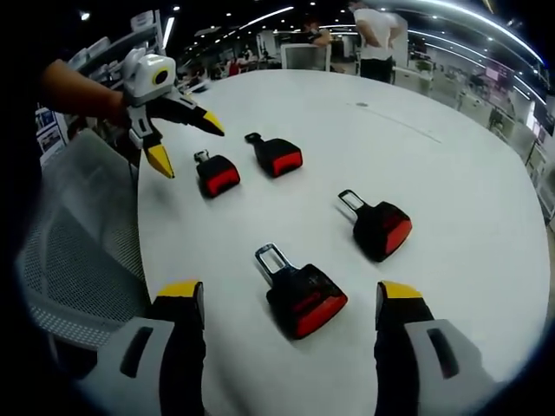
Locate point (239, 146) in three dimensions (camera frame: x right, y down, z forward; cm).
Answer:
(-8.4, -11.5, 34.1)

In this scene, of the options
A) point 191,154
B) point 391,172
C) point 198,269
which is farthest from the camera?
point 191,154

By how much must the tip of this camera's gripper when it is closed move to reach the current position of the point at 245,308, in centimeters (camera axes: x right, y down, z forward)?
(-3.7, 2.9, 1.6)

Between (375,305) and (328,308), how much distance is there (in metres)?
0.052

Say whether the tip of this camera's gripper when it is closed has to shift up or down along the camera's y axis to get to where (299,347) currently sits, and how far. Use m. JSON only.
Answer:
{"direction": "down", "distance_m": 0.051}

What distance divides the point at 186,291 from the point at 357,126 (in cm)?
41.0

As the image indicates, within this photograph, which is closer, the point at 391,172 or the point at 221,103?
the point at 391,172

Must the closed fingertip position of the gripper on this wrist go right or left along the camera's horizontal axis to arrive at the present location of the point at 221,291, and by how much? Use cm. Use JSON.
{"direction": "left", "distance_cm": 6.2}

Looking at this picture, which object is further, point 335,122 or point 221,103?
point 221,103

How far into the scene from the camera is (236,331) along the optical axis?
0.127 m

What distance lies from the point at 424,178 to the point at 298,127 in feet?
0.884

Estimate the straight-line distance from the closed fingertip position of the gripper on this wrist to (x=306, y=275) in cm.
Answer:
1.7

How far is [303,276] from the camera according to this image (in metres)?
0.129

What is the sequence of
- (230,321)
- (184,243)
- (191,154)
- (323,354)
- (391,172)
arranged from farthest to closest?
(191,154) > (391,172) > (184,243) > (230,321) > (323,354)

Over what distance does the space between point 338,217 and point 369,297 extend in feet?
0.309

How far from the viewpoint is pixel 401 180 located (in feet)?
0.741

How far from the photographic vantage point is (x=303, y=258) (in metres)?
0.170

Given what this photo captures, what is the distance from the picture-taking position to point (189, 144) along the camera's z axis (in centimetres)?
39.8

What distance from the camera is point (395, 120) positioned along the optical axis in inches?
14.99

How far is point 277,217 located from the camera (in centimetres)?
20.8

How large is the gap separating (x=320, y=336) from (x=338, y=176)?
199 millimetres

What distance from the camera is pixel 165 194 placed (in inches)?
10.69

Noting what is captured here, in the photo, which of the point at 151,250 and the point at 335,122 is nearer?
the point at 151,250

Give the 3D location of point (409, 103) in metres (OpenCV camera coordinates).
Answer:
(0.497, -0.399, 0.508)

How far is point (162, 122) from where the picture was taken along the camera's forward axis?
26.23 inches

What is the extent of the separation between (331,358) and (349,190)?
0.601ft

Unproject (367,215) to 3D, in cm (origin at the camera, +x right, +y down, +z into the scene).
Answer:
(8.1, 1.0, 16.4)
